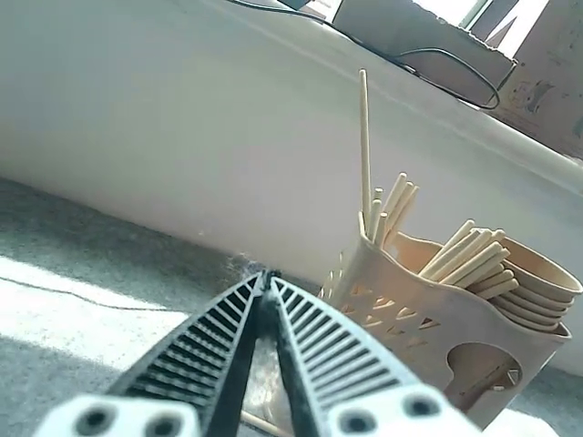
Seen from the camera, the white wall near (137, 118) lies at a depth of 43 cm.
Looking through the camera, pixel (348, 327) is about 10 cm away.
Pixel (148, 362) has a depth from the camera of 9 cm.
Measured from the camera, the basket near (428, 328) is 27 cm away.
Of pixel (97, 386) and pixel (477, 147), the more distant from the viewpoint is pixel (477, 147).
